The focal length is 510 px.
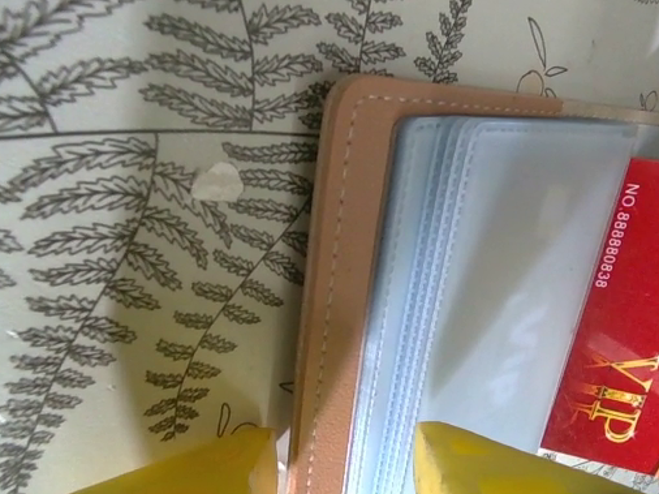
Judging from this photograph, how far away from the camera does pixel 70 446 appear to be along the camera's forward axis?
73 millimetres

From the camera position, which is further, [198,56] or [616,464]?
[616,464]

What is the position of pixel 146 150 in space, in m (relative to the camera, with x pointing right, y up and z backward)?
(-0.023, 0.012, -0.065)

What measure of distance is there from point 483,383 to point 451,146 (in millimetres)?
55

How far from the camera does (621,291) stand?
0.396 feet

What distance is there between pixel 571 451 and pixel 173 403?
10.9cm

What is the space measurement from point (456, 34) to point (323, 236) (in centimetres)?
4.2

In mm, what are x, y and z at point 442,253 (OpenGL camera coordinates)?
(19, -1, -87)

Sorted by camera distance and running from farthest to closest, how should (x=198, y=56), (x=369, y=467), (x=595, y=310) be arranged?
(x=595, y=310)
(x=369, y=467)
(x=198, y=56)

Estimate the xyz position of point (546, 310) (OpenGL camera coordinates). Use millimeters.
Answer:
(49, -14, -113)

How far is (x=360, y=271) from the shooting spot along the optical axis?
0.274ft

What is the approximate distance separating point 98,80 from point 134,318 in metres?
0.032

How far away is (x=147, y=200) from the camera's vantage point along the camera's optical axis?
67mm

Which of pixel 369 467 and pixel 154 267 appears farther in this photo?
pixel 369 467

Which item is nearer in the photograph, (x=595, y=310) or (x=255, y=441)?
(x=255, y=441)

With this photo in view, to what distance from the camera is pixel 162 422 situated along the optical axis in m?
0.080

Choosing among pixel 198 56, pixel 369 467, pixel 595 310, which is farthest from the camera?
pixel 595 310

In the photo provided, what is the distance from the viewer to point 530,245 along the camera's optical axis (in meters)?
0.101

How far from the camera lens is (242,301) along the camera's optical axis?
8.1cm

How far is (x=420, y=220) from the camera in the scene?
84 millimetres

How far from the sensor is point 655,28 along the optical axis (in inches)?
4.76

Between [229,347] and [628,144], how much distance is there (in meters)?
0.094

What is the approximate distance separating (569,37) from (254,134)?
7.3 cm
